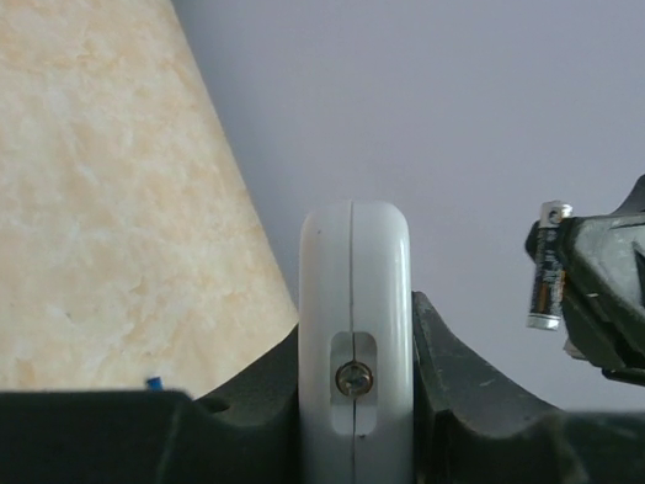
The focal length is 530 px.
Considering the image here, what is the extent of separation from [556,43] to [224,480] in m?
0.752

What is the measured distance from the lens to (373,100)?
75.1 centimetres

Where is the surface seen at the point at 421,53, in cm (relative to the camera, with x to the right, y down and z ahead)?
(13.8, -26.1, 72.2)

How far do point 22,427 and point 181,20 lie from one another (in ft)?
2.871

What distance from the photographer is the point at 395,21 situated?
726 mm

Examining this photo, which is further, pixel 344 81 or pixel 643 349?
pixel 344 81

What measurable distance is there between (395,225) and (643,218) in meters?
0.146

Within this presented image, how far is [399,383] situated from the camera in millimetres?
78

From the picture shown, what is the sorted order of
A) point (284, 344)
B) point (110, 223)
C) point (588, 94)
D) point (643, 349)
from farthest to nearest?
1. point (588, 94)
2. point (110, 223)
3. point (643, 349)
4. point (284, 344)

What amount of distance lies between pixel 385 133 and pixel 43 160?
0.449 m

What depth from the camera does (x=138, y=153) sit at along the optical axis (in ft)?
1.832

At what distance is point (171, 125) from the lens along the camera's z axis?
63.9 cm

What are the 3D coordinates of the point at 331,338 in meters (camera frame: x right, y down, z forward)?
(0.002, 0.014, 0.080)

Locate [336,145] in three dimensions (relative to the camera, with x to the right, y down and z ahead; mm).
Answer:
(22, -140, 776)

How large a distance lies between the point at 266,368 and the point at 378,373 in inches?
1.03

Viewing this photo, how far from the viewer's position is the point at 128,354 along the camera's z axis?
1.481 ft

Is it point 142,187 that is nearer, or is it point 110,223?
point 110,223

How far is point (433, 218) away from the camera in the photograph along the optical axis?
751mm

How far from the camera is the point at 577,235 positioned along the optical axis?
0.541 ft

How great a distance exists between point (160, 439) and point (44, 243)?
0.428m

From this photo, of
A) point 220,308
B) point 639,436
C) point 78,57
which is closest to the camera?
point 639,436

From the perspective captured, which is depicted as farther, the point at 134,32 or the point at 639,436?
the point at 134,32

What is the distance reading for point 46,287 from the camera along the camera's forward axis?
402mm
